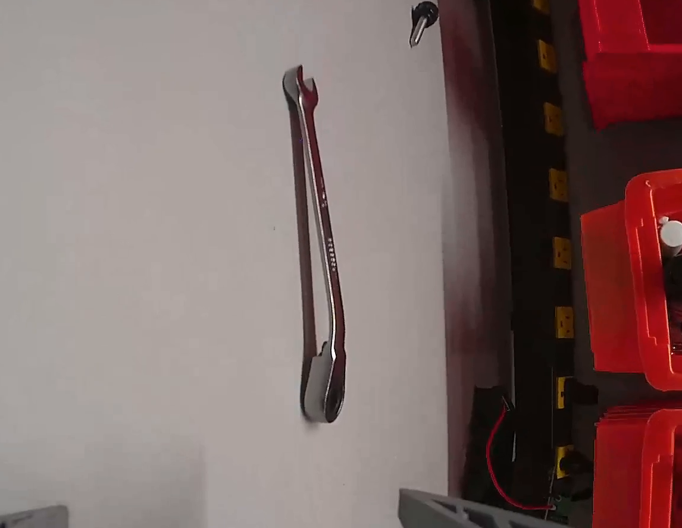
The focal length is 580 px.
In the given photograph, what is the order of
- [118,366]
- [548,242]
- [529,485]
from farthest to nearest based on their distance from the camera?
[548,242] > [529,485] > [118,366]

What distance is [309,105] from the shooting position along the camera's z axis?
215mm

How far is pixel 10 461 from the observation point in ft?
0.31

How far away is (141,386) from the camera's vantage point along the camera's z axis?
12.9cm

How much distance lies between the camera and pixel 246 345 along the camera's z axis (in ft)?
0.56

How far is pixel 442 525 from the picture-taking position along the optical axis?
0.305 feet

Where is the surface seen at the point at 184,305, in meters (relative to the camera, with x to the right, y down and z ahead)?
(-0.039, 0.010, 0.146)

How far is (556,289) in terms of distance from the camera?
568 mm

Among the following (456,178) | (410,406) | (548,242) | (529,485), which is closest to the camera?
(410,406)

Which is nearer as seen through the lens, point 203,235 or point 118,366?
point 118,366

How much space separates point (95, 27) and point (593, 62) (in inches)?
12.17

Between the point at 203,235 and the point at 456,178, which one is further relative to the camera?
the point at 456,178

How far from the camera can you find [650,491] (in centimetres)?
27.7

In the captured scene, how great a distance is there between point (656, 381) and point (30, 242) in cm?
28.3

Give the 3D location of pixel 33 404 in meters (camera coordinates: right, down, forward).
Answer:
(-0.059, 0.026, 0.101)

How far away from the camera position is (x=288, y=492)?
18.4cm

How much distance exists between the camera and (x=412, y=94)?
0.34 metres

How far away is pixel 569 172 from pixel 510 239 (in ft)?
0.30

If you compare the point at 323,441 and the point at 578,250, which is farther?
the point at 578,250

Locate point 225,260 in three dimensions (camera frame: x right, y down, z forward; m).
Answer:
(-0.032, -0.002, 0.165)

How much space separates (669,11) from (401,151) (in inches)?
10.85

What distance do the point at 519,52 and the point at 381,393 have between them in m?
0.46
